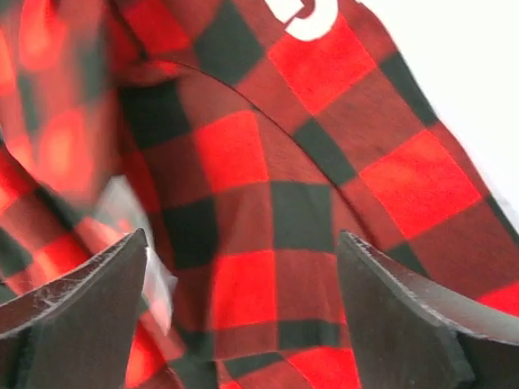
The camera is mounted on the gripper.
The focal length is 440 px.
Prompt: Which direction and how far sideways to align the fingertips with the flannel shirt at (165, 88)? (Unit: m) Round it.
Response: left 0.04 meters

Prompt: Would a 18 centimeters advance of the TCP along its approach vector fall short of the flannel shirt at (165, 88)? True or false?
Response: false

